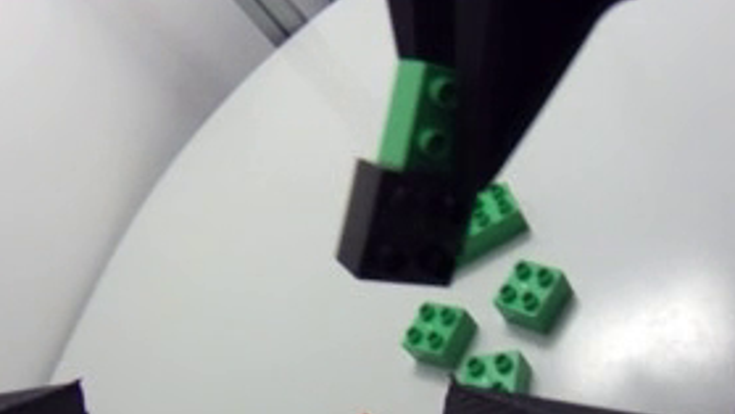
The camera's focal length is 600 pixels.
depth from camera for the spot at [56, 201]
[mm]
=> 760 millimeters
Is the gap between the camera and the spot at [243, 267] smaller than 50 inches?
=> yes
